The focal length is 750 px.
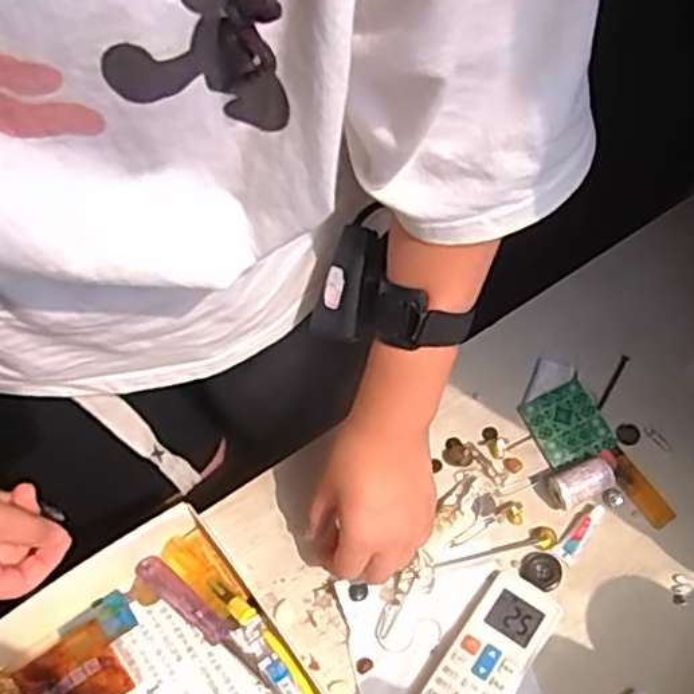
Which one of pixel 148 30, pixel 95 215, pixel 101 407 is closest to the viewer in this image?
pixel 148 30

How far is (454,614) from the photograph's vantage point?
0.529 metres

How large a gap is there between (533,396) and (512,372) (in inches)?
1.67

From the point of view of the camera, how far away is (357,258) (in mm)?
469

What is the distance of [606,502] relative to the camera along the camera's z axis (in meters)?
0.556

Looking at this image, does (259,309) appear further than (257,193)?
Yes

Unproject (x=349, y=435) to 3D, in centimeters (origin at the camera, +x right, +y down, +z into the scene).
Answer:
(0.4, 5.7, 47.9)

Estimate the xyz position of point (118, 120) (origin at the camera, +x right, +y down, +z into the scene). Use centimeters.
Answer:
(-7.3, -7.4, 28.3)

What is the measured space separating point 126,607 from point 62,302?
25.9cm

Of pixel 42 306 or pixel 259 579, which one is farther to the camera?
pixel 259 579

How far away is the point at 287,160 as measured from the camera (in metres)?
0.310

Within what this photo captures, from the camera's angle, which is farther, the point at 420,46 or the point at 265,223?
the point at 265,223

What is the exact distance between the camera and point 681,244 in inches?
25.77

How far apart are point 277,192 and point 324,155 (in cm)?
3.7

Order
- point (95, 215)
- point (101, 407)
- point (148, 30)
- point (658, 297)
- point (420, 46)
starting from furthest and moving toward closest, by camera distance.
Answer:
point (658, 297)
point (101, 407)
point (95, 215)
point (420, 46)
point (148, 30)

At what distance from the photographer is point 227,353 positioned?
1.667ft

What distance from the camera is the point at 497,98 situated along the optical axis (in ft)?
1.144

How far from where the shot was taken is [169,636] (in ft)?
1.816

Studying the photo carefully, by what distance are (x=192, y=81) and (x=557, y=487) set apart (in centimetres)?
39.0

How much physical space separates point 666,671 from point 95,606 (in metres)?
0.414

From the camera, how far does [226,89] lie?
0.951 feet

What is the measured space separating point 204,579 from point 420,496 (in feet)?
0.580

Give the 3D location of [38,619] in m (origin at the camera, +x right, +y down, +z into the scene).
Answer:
(-0.207, 0.190, 0.549)
